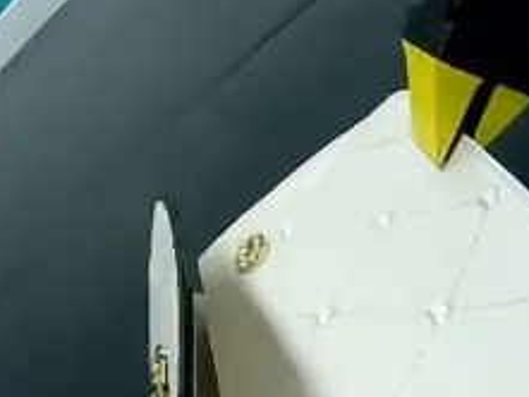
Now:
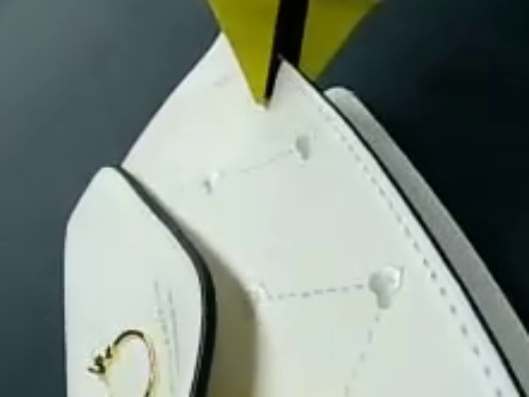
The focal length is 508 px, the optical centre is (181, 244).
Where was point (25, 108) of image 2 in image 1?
[75, 148]
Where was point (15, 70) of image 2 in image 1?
[59, 110]
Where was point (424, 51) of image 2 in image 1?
[521, 155]
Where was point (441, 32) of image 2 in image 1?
out of view
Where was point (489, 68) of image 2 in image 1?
out of view
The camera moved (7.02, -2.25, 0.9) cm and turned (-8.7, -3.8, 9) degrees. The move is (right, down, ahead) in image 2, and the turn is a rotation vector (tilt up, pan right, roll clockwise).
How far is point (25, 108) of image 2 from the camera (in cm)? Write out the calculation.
Same point in image 1: (75, 148)
Lens distortion: too large to triangulate
Depth ≈ 54.5 cm
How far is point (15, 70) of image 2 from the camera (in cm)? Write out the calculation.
Same point in image 1: (59, 110)
Lens distortion: too large to triangulate
Depth ≈ 67.0 cm
